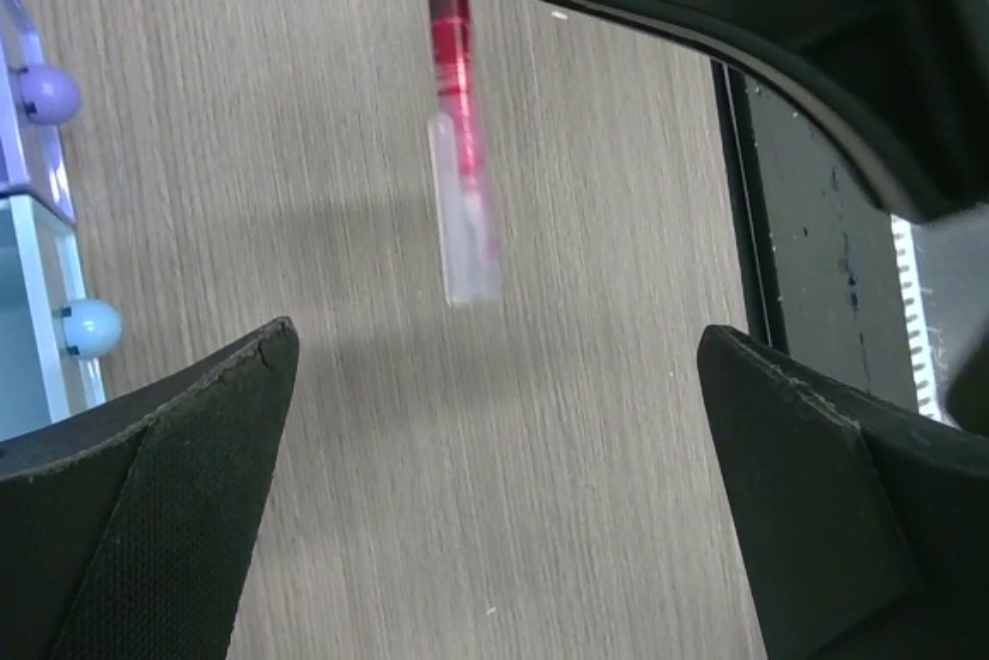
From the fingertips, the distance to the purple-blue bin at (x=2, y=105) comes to 5.6 inches.
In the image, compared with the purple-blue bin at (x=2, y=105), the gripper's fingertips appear lower.
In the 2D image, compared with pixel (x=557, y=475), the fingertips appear higher.
